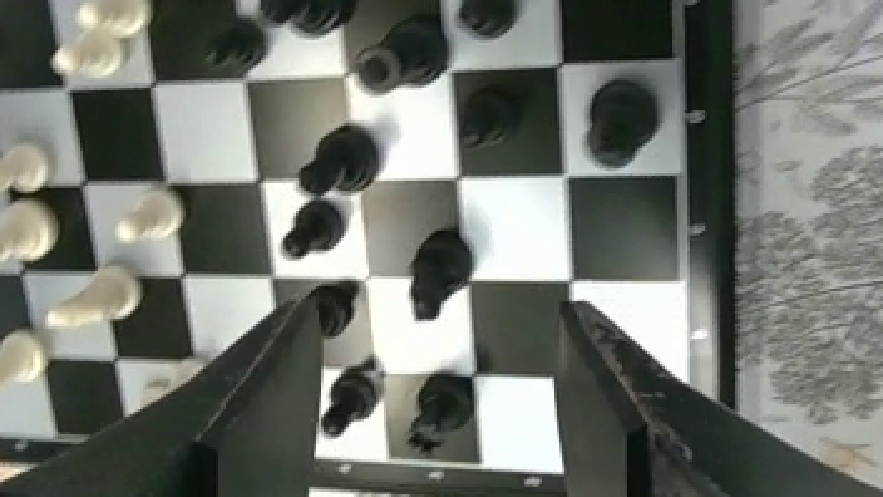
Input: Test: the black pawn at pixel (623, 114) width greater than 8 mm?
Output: Yes
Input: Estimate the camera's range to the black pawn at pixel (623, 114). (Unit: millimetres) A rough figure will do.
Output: I'd say 262 mm.
